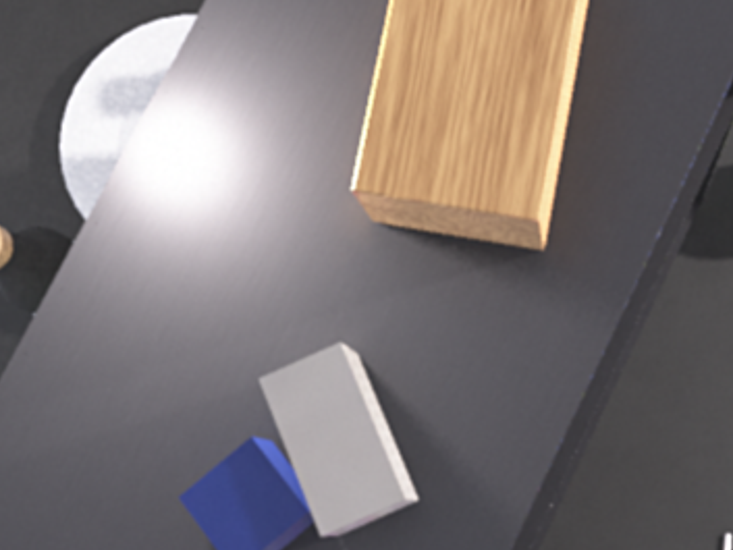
| the block @ (337, 441) distance to camera | 443 millimeters |
| foreground pick, the cube @ (250, 505) vs point (119, 57) | the cube @ (250, 505) |
| depth of point (696, 312) | 1035 millimeters |
| depth at point (650, 260) | 751 millimeters |
| point (229, 52) camera range | 509 millimeters |
| depth at point (694, 540) | 1008 millimeters |
